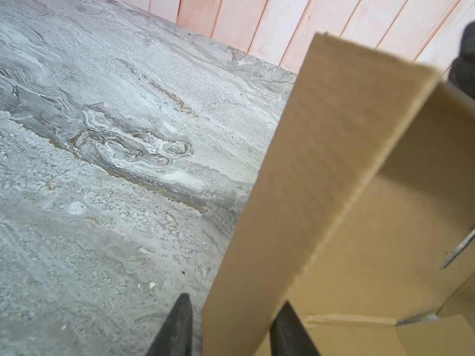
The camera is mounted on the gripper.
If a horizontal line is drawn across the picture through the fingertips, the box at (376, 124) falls above it.
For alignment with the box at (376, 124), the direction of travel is right.
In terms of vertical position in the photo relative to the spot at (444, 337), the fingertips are further up.
